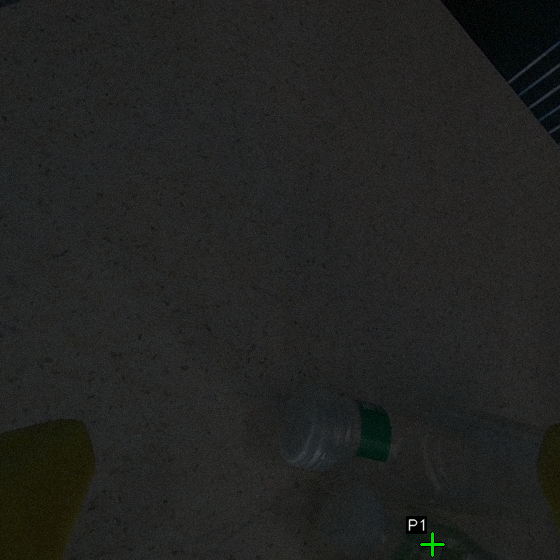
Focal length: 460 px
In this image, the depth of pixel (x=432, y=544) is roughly 0.231 metres.
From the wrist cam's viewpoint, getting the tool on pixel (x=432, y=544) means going down.
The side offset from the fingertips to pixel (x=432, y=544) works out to 0.061 metres to the right.
